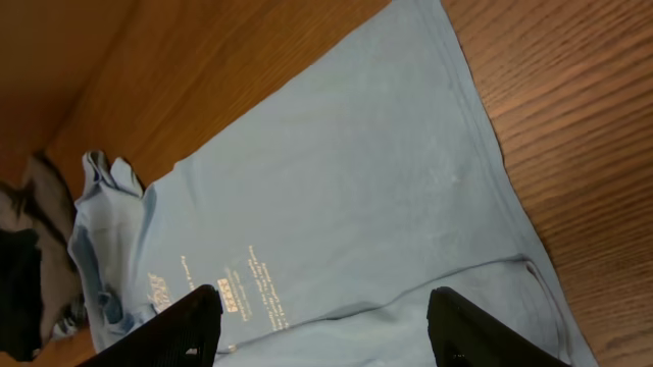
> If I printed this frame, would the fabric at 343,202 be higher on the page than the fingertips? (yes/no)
Yes.
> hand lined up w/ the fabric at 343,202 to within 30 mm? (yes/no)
No.
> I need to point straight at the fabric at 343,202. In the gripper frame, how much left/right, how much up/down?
Right by 1.7 cm, then down by 7.1 cm.
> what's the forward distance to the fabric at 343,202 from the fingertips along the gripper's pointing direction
19.6 cm.
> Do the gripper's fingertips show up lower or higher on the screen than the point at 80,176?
Lower.
